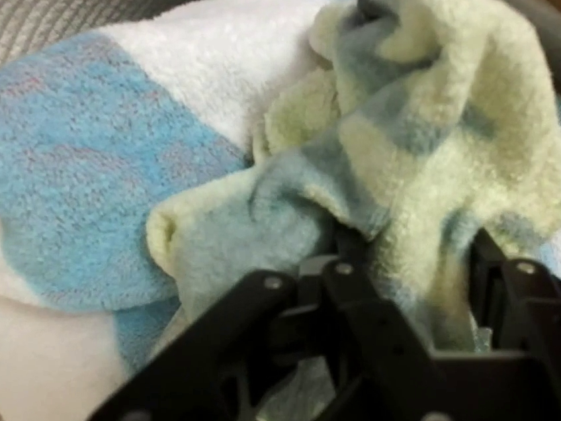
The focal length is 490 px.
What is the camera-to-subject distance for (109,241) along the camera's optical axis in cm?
18.8

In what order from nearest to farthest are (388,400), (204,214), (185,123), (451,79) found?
1. (388,400)
2. (451,79)
3. (204,214)
4. (185,123)

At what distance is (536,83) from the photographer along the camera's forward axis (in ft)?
0.430

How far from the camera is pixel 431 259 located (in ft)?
0.478

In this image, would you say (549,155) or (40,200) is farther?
(40,200)

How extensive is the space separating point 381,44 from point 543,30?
16.1cm

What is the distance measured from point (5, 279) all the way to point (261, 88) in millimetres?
125

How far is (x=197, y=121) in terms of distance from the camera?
198mm

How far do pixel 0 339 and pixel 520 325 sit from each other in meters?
0.212

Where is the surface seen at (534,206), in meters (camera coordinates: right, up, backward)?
(0.081, 0.001, -0.148)

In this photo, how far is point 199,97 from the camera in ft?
0.652

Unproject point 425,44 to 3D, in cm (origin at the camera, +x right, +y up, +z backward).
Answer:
(4.1, 4.7, -13.2)

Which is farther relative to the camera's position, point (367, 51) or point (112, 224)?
point (112, 224)

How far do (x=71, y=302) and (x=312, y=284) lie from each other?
0.112 meters

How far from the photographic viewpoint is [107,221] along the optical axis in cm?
18.5

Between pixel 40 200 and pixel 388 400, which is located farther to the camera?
pixel 40 200

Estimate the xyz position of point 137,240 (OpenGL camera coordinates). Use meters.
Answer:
(-0.053, -0.011, -0.187)

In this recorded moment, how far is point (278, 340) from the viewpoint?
118 millimetres

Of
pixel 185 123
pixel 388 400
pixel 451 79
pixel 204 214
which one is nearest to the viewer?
pixel 388 400

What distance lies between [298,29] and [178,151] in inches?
2.83

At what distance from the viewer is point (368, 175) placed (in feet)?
0.458

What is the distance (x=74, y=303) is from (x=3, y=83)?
8.5 centimetres

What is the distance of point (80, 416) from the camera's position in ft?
0.697
